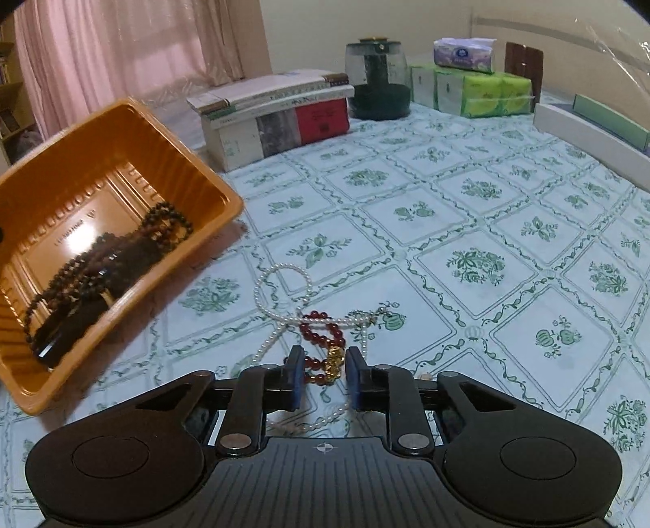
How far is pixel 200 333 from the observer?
0.206m

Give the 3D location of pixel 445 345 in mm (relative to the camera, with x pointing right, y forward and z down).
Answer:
(76, 177, 40)

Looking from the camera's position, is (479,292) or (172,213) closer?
(479,292)

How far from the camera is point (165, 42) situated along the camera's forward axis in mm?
1242

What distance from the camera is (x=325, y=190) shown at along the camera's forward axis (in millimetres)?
328

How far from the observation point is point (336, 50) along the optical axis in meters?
1.081

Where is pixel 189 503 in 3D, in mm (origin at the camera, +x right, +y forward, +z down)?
(-23, 37, 38)

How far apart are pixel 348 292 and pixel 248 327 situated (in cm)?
7.6

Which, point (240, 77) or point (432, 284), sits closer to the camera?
point (432, 284)

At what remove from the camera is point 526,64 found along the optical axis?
0.498 meters

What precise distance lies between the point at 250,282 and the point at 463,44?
68.0cm

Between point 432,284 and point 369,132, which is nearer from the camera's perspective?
point 432,284

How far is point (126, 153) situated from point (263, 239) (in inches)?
8.32

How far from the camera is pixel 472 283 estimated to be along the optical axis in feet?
0.687

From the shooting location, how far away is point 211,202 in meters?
0.278

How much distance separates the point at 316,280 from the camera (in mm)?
230

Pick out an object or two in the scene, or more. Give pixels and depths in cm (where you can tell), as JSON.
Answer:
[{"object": "red bead bracelet", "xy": [325, 345]}, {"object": "dark glass jar", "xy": [375, 77]}, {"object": "flowered tablecloth", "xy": [467, 227], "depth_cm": 25.6}, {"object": "white box", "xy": [588, 137]}, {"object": "white pearl necklace", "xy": [280, 300]}, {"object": "back stand stacked books", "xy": [280, 113], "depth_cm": 40.2}]

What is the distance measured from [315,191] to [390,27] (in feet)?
4.608
